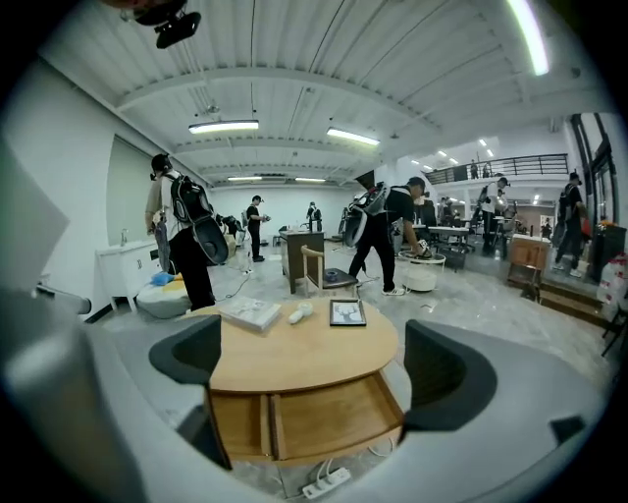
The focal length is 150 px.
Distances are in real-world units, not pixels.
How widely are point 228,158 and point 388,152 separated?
4517 mm

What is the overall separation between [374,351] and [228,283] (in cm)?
230.6

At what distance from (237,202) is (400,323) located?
560.7 cm

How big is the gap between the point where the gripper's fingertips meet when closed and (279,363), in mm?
429

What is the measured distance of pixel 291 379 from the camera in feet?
1.094

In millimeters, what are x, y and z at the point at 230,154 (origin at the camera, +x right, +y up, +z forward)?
(-2209, 2563, 3350)

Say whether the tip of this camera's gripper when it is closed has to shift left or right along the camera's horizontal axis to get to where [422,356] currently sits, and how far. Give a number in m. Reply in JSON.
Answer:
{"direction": "right", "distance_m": 0.084}

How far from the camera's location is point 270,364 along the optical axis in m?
0.383

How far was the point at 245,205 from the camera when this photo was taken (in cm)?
497.6

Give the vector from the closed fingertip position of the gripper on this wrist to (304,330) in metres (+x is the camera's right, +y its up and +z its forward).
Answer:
(-0.019, -0.275, 0.443)

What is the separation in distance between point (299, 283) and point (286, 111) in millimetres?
2850

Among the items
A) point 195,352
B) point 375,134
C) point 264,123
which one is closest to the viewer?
point 195,352

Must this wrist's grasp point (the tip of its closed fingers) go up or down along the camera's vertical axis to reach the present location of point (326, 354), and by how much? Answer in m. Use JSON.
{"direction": "down", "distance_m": 0.294}

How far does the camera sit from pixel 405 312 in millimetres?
1239

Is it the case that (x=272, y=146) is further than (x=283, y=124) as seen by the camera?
Yes

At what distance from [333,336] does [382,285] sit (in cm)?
166.5

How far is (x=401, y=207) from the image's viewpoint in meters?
1.395

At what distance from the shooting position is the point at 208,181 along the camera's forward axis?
445.6 centimetres

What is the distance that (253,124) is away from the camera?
1.838 meters

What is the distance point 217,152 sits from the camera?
3.091 m

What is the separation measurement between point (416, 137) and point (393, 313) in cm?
366.0

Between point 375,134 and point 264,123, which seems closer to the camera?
point 264,123

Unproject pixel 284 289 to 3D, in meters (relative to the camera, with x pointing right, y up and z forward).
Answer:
(-0.366, -0.549, 1.946)

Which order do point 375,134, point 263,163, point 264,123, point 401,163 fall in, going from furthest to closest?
1. point 263,163
2. point 401,163
3. point 375,134
4. point 264,123

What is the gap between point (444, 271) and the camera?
83.62 inches

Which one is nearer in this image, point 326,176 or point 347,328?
point 347,328

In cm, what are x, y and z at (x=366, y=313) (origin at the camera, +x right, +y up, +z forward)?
(25.7, -30.3, 63.4)
